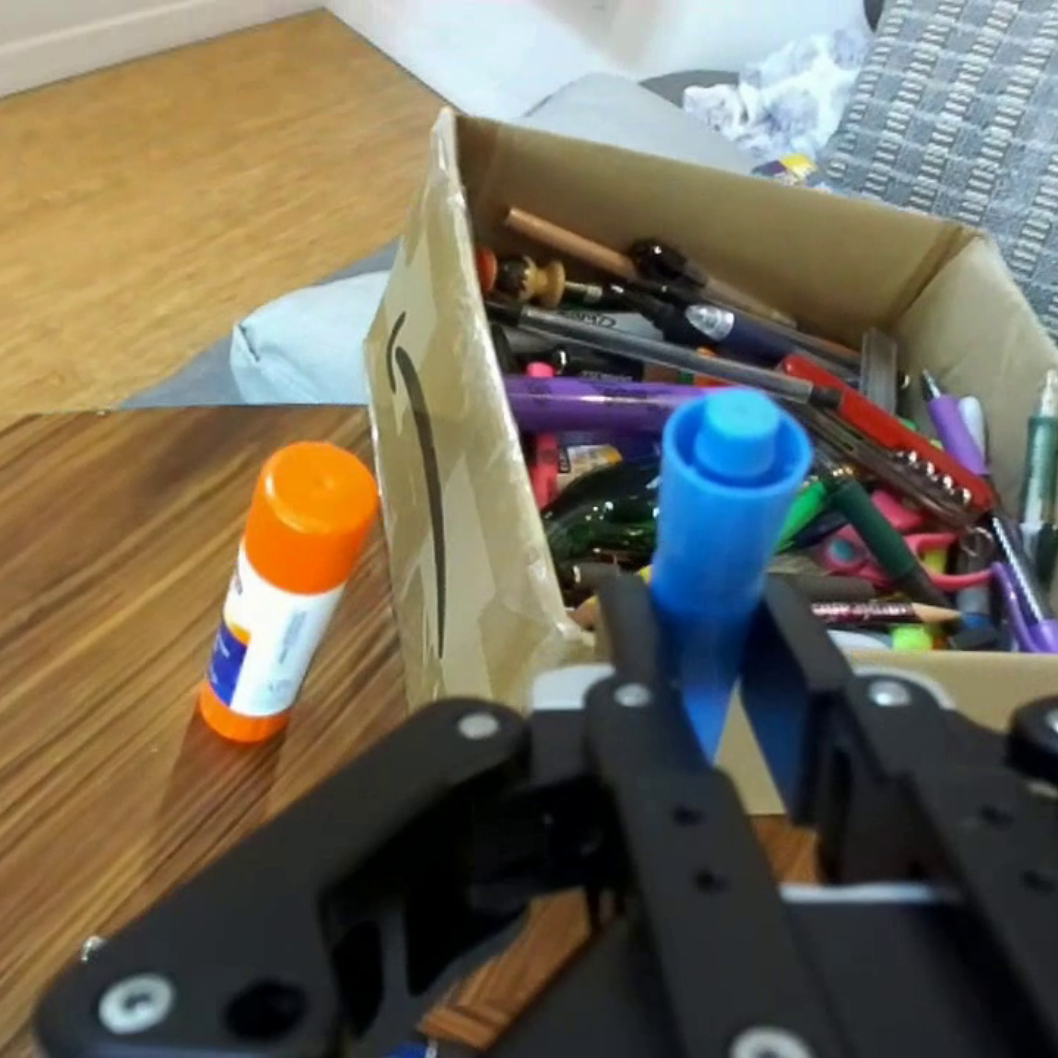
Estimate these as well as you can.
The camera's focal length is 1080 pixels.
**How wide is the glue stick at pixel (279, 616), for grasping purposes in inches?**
1.0 in

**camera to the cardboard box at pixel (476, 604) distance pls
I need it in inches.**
11.0 in

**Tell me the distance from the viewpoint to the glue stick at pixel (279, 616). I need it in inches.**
10.2 in

